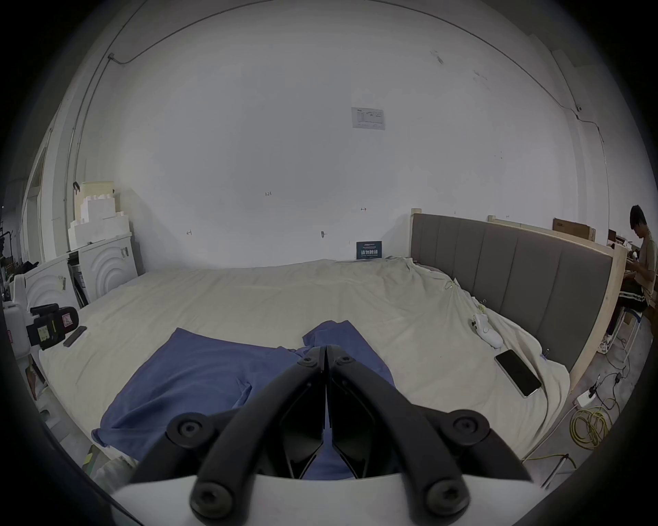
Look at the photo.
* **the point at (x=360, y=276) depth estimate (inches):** 37
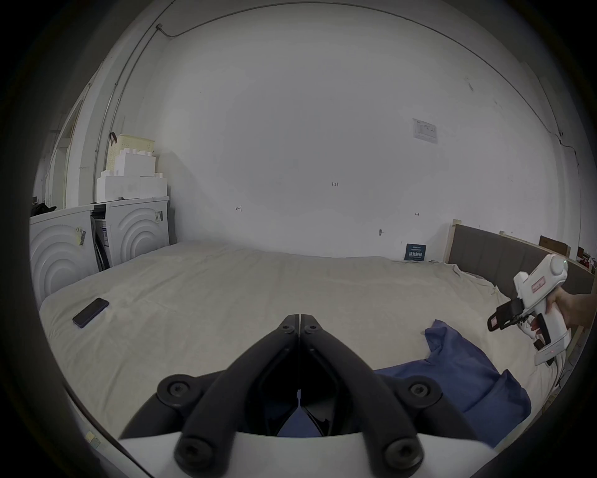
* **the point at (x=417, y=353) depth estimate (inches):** 13
